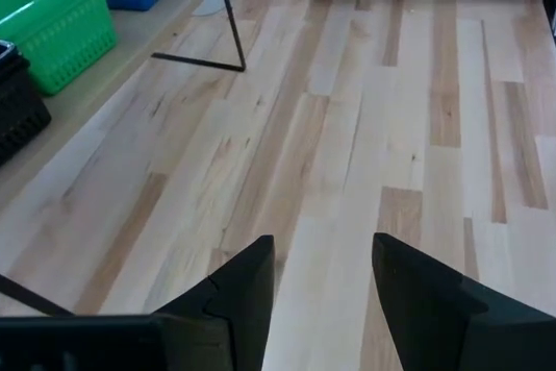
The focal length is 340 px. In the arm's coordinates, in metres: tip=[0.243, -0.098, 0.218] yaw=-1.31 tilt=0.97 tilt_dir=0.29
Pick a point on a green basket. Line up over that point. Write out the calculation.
Green basket: at (60, 30)
Where the gripper would land: (316, 364)
Offset right in the picture ~ -0.211 m
Offset up in the picture ~ 0.229 m
Picture right, in the arm's axes = (cos(yaw), sin(yaw)) = (cos(-1.31), sin(-1.31)) = (0.258, -0.966)
Picture up, in the arm's axes = (-sin(yaw), cos(yaw)) = (0.966, 0.258)
Move = offset right * picture right + offset up * picture up = -0.211 * (0.258, -0.966) + 0.229 * (0.966, 0.258) = (0.167, 0.263) m
Target = tip + move = (0.243, -0.098) + (0.167, 0.263) = (0.410, 0.165) m
Length of the move = sqrt(0.167**2 + 0.263**2) = 0.312 m
Lined up to begin with (within 0.02 m)? 0.312 >= 0.02, so no
